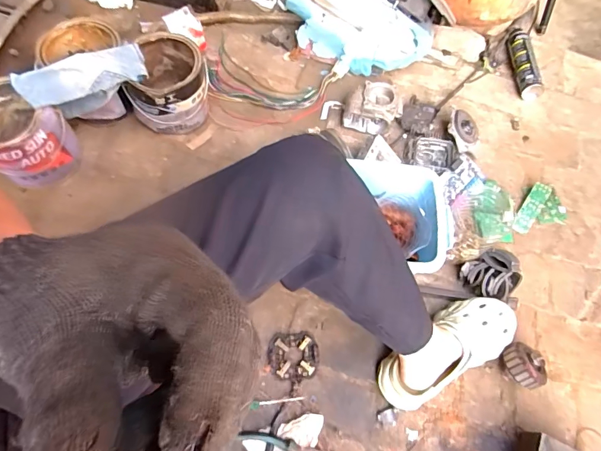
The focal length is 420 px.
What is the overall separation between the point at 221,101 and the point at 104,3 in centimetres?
47.1

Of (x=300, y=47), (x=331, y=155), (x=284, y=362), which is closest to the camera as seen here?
(x=331, y=155)

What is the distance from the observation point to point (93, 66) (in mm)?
798

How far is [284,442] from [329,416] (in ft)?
0.280

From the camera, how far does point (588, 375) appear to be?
744 mm

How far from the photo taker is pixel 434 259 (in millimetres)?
675

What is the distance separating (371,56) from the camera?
0.977m

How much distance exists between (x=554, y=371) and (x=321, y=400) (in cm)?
41.9

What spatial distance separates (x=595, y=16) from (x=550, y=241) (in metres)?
0.689

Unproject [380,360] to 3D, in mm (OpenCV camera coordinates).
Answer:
(145, 243, 761)

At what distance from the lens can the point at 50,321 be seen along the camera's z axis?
144 mm

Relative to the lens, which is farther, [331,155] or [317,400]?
[317,400]

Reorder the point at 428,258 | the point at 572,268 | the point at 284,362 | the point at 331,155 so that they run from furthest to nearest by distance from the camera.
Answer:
the point at 572,268, the point at 284,362, the point at 428,258, the point at 331,155

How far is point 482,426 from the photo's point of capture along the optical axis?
71.6 cm

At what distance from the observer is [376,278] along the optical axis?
0.542 m

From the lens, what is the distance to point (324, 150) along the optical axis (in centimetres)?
45.9

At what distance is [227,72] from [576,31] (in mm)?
914

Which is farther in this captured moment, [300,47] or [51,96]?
[300,47]

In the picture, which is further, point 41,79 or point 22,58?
point 22,58

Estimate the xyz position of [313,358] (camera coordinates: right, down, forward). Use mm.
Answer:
(24, 233, 745)

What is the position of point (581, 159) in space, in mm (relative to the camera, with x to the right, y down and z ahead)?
(630, -147, 931)

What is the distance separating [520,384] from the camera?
0.723 meters

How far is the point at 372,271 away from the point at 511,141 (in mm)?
627
